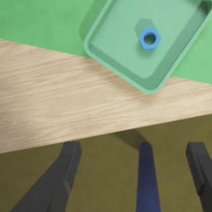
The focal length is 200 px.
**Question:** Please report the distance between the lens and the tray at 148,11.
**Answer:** 0.322 m

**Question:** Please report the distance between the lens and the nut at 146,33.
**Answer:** 0.313 m

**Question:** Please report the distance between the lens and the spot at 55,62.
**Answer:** 0.369 m

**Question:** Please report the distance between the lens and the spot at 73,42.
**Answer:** 0.356 m

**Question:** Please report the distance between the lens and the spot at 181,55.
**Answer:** 0.302 m

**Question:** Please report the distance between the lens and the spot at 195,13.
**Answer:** 0.309 m

